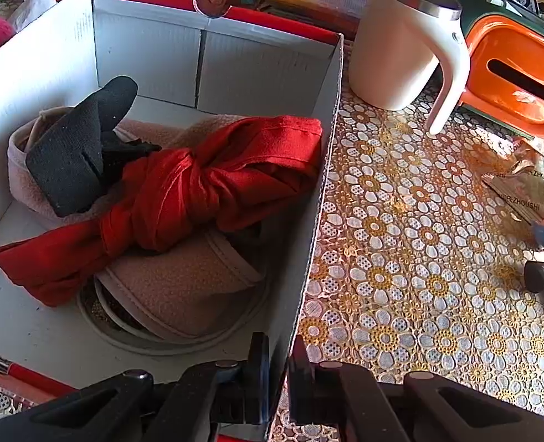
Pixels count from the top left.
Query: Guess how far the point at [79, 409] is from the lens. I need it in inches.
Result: Approximately 2.7 inches.
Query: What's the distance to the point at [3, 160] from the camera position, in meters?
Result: Approximately 0.243 meters.
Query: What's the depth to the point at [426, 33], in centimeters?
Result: Approximately 33.2 centimeters.
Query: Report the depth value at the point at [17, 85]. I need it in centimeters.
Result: Approximately 23.5 centimeters.
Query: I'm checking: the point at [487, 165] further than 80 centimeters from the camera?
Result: No.
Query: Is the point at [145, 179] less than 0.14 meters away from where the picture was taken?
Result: No.
